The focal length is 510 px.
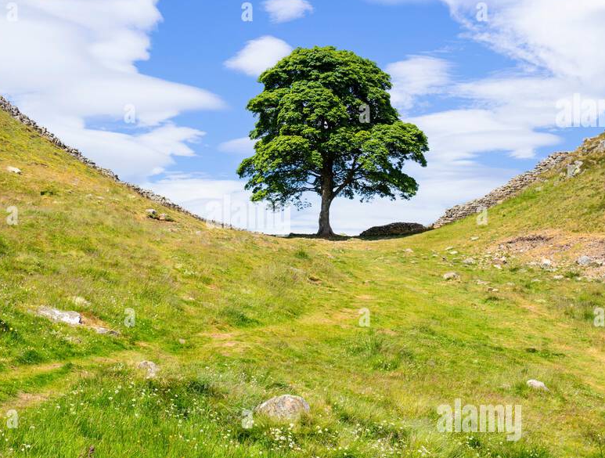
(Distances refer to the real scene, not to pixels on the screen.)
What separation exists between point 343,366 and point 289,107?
4046cm

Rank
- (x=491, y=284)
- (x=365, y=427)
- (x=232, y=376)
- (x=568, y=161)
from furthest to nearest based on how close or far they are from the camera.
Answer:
(x=568, y=161)
(x=491, y=284)
(x=232, y=376)
(x=365, y=427)

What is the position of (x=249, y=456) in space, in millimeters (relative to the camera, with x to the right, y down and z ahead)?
(-794, 3348, 7396)

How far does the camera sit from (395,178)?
52.9 m

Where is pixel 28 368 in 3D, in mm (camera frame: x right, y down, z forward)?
(-6103, 3103, 10756)

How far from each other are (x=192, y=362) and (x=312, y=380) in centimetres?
311

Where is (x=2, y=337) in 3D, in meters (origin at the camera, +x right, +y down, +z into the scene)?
(-7.15, 2.57, 11.48)

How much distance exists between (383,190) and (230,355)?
137 ft

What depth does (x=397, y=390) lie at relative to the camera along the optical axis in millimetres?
13078

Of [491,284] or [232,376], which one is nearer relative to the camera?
[232,376]

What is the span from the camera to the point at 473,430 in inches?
415

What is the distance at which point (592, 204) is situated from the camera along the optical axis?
43.5 meters

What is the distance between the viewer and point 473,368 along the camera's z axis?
16.3 meters

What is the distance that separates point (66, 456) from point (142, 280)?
13647mm

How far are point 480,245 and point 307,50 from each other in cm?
2741

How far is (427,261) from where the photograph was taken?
38.4 meters

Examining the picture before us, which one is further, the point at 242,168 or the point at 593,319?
the point at 242,168

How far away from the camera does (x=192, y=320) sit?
57.3ft

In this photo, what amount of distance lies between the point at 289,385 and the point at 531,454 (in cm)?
496

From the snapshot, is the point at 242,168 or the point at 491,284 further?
the point at 242,168

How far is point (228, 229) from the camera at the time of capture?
38.2m

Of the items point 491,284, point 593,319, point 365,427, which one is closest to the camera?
point 365,427

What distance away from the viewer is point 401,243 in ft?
156
